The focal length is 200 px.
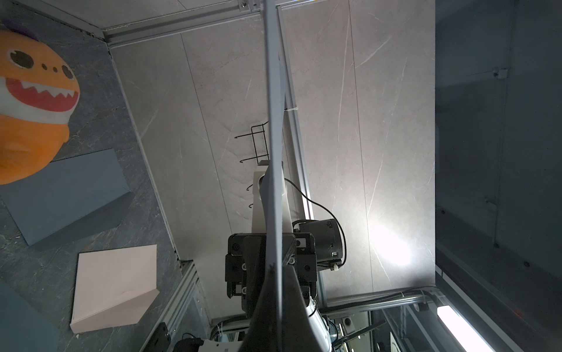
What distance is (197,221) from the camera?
28.95 inches

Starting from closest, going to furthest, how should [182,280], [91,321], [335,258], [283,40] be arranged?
[335,258]
[91,321]
[283,40]
[182,280]

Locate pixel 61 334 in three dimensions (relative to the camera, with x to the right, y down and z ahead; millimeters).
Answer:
(-370, 264, 332)

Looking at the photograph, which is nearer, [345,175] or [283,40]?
[283,40]

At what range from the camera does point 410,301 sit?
29.94 inches

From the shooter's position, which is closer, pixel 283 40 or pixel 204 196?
pixel 283 40

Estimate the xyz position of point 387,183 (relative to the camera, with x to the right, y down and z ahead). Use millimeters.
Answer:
(375, 50, 689)

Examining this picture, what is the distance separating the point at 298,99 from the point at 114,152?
1.730 feet

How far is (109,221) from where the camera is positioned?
45.2 cm

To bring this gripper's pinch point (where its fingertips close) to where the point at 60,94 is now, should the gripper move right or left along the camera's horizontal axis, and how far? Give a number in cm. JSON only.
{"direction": "left", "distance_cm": 35.2}

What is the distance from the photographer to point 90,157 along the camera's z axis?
1.417 ft

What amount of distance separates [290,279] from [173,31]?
0.729m

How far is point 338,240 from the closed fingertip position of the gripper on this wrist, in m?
0.214

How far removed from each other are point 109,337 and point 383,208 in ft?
2.663

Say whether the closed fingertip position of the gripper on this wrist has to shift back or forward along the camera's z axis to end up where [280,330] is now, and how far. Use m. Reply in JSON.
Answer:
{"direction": "back", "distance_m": 0.033}

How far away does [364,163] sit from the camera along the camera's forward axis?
26.55 inches

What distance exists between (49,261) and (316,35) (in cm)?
76.8

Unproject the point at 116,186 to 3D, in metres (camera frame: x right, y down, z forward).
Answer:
(-0.407, 0.042, 0.485)

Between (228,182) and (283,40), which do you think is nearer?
(283,40)

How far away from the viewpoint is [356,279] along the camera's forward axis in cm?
77.5

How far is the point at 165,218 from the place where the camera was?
72.4cm

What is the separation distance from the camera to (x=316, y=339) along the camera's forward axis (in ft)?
0.191

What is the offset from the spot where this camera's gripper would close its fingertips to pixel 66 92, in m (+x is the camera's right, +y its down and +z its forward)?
(-0.351, -0.166, 0.226)

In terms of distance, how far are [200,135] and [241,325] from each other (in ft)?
2.350

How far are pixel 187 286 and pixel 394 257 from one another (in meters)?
0.772

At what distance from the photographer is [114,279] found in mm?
436

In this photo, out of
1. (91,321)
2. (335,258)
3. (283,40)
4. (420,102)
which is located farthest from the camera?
(420,102)
